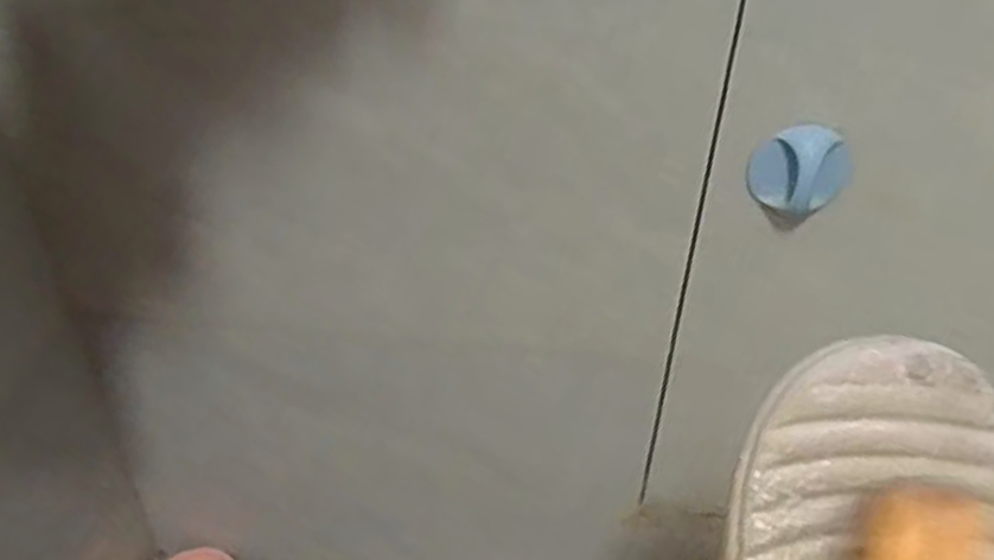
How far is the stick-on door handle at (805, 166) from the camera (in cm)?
56.0
